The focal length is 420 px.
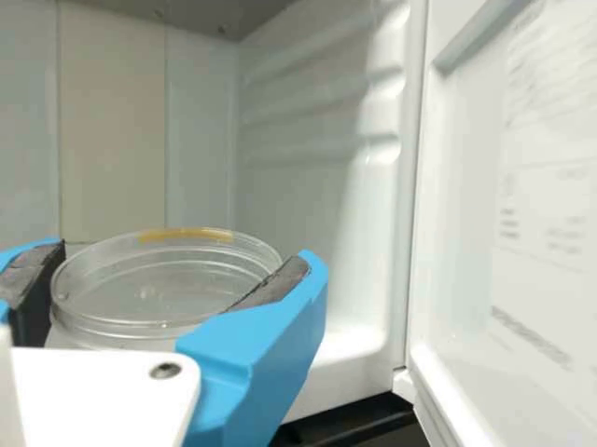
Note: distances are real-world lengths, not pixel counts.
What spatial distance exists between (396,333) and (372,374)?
0.032 meters

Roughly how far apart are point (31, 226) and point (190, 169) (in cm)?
16.6

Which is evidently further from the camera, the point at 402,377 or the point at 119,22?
the point at 119,22

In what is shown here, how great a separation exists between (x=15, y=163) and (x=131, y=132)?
4.26 inches

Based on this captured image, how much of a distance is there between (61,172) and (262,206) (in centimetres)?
20.0

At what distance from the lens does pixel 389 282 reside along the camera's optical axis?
284mm

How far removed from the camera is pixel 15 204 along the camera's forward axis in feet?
1.303

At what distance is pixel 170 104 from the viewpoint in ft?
1.491

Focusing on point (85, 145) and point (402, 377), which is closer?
point (402, 377)

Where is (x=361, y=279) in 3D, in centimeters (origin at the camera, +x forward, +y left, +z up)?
(30.9, -4.6, -4.2)

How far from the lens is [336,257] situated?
0.339 m

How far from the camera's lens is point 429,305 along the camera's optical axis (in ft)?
0.871

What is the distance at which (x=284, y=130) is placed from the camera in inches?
15.91

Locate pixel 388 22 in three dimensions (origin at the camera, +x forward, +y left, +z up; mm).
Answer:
(273, -58, 129)

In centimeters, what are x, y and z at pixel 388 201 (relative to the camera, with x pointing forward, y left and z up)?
(28.1, -6.0, 1.4)

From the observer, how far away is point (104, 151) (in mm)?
432

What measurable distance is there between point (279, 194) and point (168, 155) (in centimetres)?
14.1

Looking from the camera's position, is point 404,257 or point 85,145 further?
point 85,145

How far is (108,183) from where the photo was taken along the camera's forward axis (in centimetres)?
44.2

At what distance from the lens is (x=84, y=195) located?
0.429 metres

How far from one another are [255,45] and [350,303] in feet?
0.960
